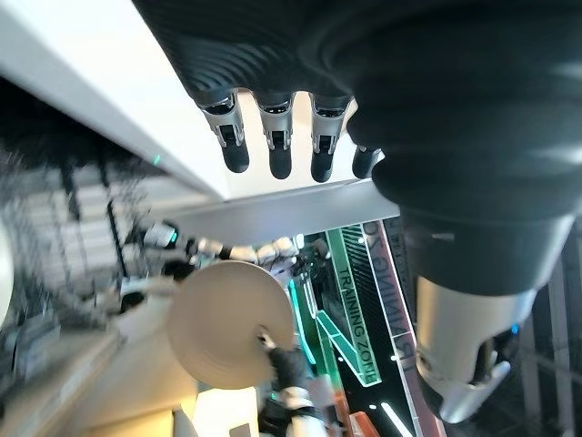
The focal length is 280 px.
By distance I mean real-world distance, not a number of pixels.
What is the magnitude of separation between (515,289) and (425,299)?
0.083 ft

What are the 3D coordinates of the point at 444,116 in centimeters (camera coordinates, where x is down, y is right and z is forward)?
(-2.4, 3.0, 5.9)

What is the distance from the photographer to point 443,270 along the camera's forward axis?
81 mm

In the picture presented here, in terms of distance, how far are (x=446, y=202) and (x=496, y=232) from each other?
0.043 feet

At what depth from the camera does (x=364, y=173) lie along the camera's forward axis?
18.6cm

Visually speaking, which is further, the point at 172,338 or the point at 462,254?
the point at 172,338

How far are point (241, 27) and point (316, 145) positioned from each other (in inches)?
4.31

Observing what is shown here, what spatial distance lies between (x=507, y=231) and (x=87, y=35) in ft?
0.905

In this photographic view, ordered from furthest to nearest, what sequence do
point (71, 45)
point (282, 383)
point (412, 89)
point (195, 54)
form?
1. point (282, 383)
2. point (71, 45)
3. point (195, 54)
4. point (412, 89)

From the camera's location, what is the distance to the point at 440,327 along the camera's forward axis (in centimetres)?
9.6

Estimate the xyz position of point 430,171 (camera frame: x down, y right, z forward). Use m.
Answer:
(-0.015, 0.031, 0.067)

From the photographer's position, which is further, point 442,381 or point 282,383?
point 282,383

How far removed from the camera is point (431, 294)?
0.090 m

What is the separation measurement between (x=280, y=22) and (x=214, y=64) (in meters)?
0.031

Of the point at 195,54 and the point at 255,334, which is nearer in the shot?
the point at 195,54

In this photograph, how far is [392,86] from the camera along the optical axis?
6.2 cm

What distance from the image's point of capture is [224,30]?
0.234 feet

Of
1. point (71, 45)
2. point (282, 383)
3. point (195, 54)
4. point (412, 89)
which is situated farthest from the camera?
point (282, 383)

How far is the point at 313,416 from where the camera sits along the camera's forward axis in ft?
1.226

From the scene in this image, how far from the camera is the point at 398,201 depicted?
0.078m

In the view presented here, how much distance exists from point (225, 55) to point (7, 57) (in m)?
0.183

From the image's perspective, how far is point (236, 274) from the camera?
1.644ft

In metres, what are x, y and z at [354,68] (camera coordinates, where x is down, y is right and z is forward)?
(-0.038, 0.013, 0.065)
